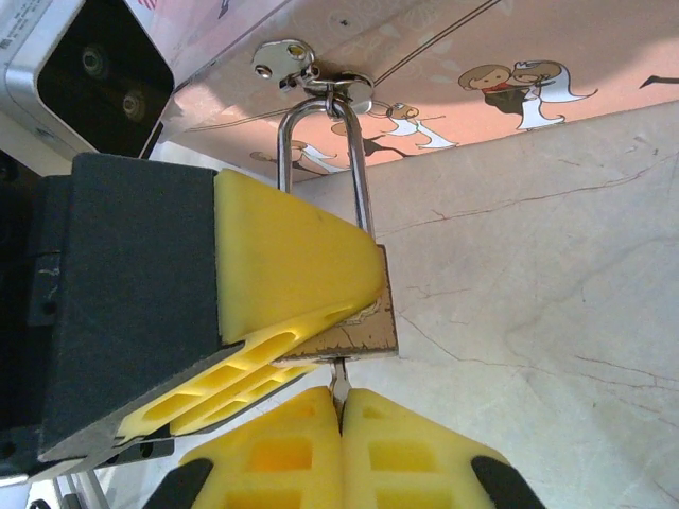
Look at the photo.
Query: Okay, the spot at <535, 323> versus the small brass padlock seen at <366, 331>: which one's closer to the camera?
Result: the small brass padlock seen at <366, 331>
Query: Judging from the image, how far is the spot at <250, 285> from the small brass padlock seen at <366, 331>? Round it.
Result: ~3 centimetres
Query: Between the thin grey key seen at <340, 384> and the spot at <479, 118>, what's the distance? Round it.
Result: ~9 centimetres
